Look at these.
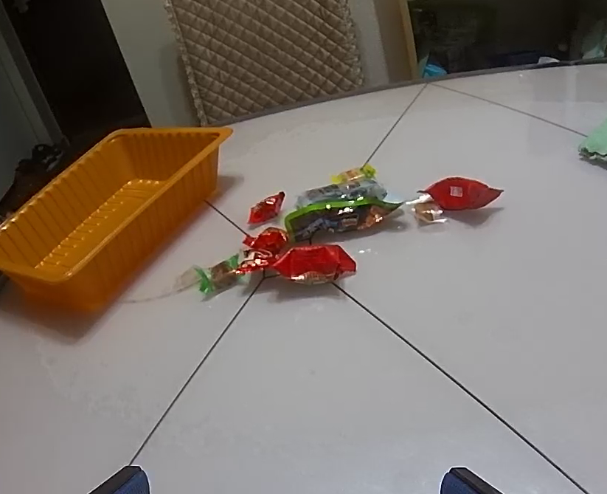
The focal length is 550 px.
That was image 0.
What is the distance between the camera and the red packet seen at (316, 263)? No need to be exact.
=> 0.45 m
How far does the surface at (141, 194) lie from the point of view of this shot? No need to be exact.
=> 0.69 m
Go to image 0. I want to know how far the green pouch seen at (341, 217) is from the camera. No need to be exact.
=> 0.50 m
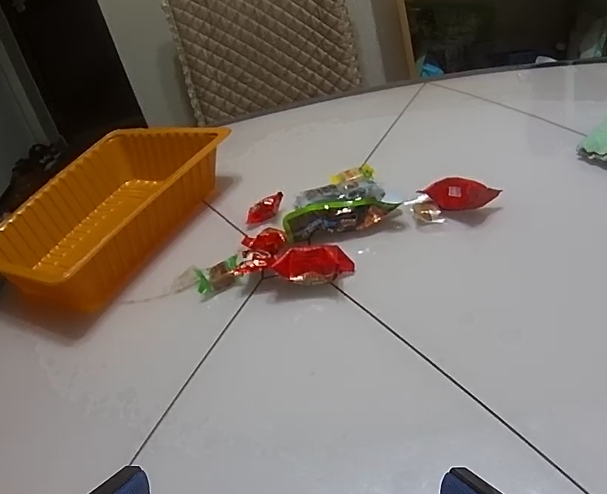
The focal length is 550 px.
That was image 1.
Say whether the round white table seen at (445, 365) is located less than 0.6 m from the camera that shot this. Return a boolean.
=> true
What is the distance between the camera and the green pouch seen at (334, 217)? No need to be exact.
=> 0.50 m
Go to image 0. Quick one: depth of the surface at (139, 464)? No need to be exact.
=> 0.36 m
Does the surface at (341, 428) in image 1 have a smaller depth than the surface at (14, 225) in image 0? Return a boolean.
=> true
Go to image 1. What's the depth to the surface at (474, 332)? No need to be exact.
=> 0.39 m
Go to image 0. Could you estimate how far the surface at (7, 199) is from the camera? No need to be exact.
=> 2.66 m
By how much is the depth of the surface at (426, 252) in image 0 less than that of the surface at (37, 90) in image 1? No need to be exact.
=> 2.59 m
